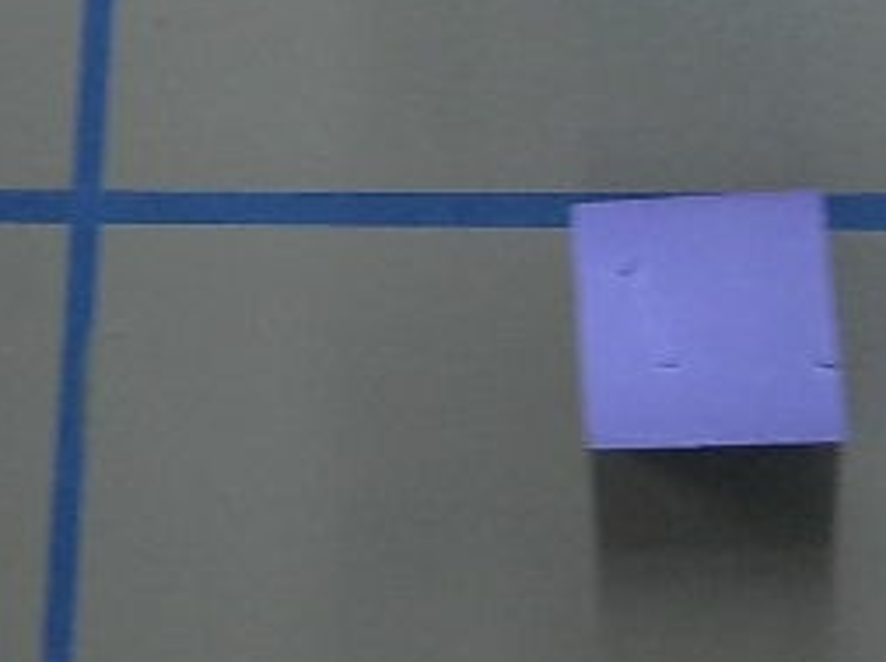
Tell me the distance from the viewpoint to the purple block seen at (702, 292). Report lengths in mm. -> 389 millimeters
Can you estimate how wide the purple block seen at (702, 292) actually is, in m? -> 0.061 meters
